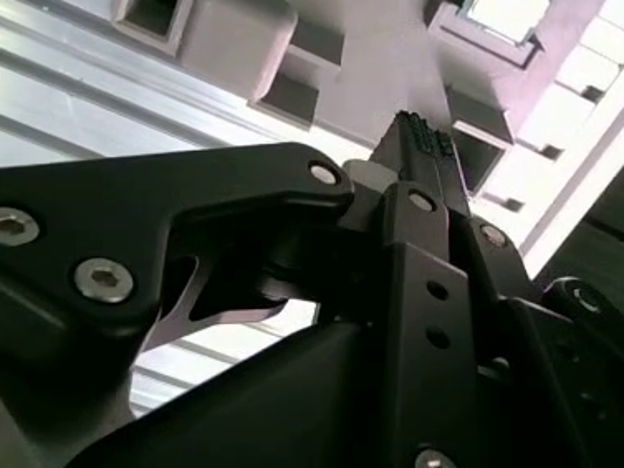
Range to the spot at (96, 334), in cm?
7.2 centimetres
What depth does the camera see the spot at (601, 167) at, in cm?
36.4 centimetres
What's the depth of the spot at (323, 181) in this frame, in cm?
11.5 centimetres
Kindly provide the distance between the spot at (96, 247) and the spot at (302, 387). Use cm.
3.0 centimetres
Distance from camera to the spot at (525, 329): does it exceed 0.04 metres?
yes
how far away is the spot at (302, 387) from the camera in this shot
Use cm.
7.8 centimetres
